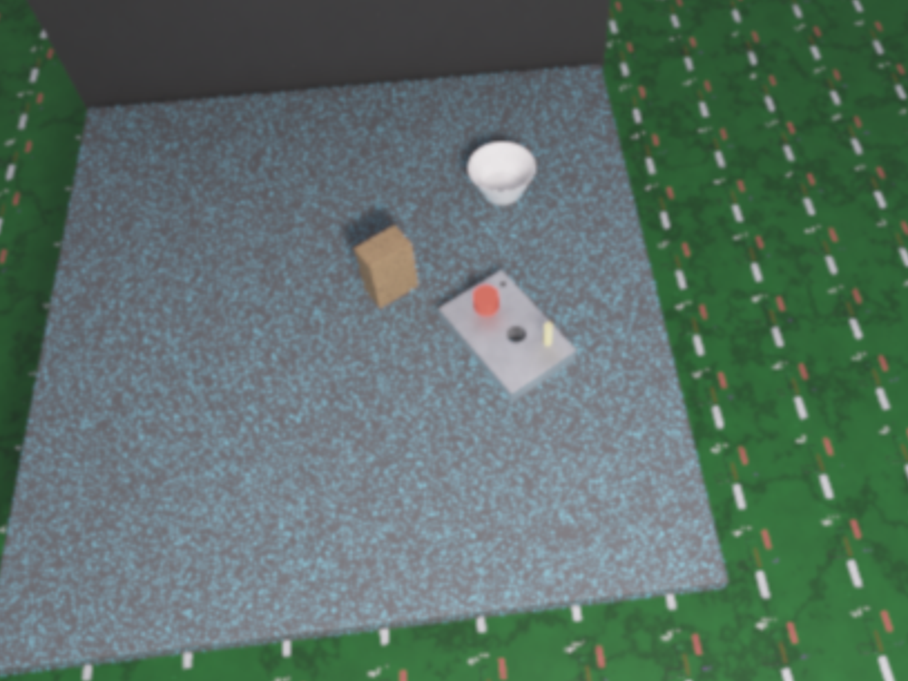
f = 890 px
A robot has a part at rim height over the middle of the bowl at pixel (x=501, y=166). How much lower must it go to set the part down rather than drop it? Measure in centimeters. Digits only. 4.0
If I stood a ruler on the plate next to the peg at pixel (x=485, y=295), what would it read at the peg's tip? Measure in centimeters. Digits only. 2.1
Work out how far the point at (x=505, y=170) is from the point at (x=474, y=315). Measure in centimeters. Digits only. 26.3
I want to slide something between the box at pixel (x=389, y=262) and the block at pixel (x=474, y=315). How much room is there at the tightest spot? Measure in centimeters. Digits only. 6.0
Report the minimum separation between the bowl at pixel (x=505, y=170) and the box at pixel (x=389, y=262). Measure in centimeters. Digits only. 14.5
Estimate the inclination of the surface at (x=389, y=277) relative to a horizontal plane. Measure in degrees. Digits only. 90
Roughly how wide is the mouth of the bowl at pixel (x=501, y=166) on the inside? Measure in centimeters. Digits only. 9.0
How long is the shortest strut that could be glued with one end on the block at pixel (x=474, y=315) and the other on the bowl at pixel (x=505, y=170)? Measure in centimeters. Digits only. 11.5
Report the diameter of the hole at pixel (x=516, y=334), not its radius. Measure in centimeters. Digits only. 2.6
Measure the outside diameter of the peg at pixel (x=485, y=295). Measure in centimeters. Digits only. 3.4
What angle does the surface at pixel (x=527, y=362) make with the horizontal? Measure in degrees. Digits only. 1
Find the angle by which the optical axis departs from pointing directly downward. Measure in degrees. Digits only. 32
